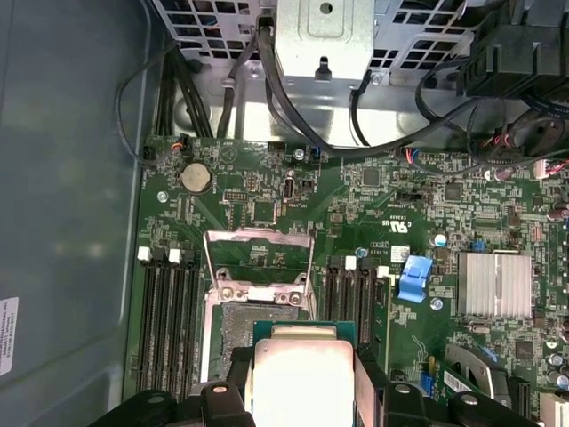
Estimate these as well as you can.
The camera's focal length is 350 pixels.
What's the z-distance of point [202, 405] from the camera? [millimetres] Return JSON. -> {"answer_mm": 98}
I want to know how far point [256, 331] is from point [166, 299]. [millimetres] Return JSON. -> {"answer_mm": 111}
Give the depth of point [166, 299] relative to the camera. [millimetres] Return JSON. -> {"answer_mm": 241}
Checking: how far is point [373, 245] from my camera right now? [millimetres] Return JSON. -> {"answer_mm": 245}
